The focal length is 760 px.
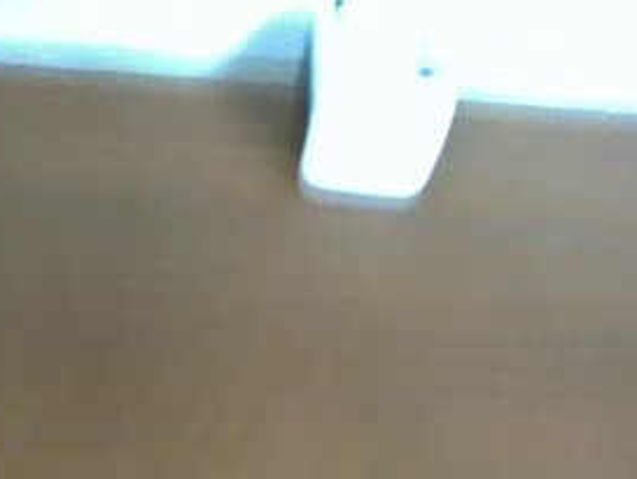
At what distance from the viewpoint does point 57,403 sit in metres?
0.36

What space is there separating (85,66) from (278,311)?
285 millimetres

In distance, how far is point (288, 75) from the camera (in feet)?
2.10

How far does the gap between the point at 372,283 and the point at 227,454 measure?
6.26 inches

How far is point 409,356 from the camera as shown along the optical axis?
44.2cm

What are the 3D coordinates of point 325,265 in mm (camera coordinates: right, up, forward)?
(3, -17, 484)

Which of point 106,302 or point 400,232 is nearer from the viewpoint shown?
point 106,302

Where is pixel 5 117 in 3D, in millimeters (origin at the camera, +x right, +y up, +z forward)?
(-224, 88, 525)

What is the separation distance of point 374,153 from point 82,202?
7.85 inches

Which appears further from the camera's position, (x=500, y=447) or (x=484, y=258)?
(x=484, y=258)

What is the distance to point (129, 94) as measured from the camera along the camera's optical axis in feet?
1.90

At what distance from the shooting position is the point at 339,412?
0.40m

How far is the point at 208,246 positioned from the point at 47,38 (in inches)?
9.27

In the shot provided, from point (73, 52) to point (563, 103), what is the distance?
41.7 cm

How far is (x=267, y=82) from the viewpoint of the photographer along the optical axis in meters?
0.63

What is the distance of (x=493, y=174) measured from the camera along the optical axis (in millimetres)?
601

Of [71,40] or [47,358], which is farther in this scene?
[71,40]

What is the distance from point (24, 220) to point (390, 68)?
26.4 cm

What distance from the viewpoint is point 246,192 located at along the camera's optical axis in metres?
0.52

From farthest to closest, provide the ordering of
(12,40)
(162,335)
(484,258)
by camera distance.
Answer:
(12,40) > (484,258) > (162,335)

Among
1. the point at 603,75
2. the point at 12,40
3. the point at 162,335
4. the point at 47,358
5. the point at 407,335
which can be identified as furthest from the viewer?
the point at 603,75

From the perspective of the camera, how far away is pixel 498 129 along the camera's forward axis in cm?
64.8

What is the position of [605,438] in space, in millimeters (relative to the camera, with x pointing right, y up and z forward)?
(153, -108, 431)
